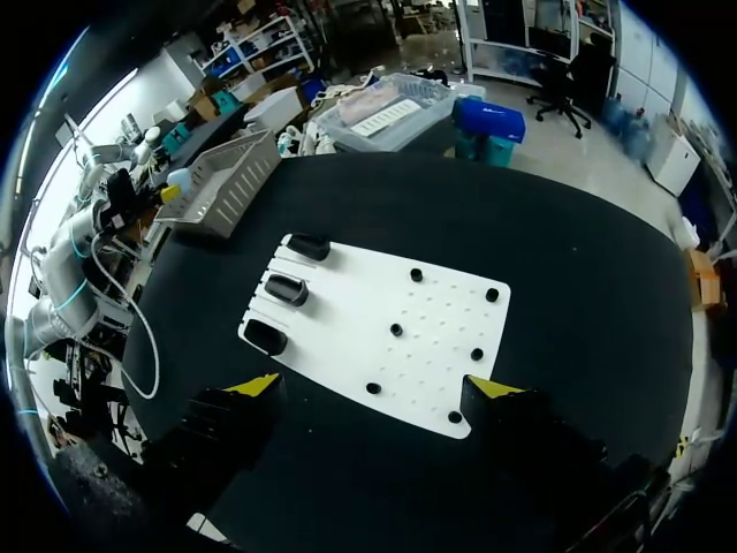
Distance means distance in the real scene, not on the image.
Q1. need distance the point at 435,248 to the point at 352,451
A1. 238 mm

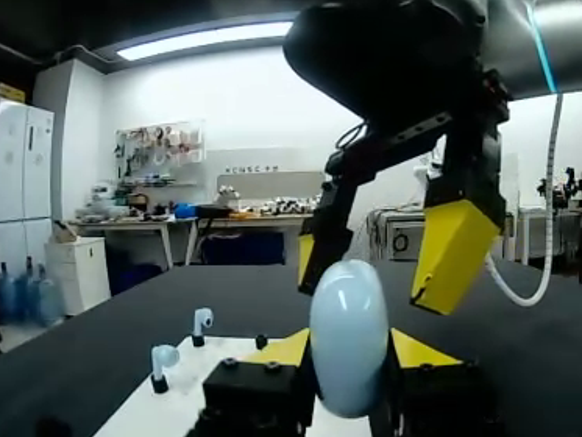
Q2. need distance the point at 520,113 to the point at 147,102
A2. 4125 mm

